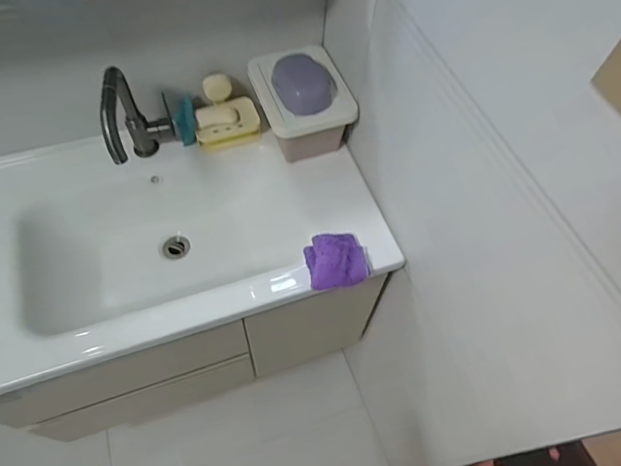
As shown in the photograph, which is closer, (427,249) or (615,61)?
(615,61)

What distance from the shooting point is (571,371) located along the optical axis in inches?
25.60

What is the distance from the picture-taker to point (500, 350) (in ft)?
2.39

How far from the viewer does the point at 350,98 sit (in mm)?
848

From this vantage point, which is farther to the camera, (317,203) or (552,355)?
(317,203)

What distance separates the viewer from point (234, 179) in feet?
3.15

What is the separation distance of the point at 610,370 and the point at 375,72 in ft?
1.82

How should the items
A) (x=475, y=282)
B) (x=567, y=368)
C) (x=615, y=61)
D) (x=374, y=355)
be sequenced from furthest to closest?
(x=374, y=355)
(x=475, y=282)
(x=567, y=368)
(x=615, y=61)

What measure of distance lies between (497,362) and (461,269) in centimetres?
15.9

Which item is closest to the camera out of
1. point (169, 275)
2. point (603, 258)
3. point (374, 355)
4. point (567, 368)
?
point (603, 258)

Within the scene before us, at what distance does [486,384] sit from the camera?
74.3cm

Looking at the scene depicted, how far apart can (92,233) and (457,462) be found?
0.79 m

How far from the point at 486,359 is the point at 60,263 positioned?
0.77 meters

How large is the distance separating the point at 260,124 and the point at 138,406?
3.239 ft

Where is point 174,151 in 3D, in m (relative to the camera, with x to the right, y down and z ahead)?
(-0.282, -0.168, 0.926)

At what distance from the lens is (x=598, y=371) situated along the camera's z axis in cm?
61.1

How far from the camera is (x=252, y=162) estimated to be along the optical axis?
3.104 feet

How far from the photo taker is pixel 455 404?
781 millimetres

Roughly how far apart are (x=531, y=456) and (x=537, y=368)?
33.68 inches

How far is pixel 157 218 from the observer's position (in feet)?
3.05

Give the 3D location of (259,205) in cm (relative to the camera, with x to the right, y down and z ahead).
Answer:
(-11.2, -6.0, 98.5)

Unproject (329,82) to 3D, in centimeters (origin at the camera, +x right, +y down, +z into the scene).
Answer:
(3.6, -28.6, 85.0)

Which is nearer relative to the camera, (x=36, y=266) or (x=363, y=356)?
(x=36, y=266)
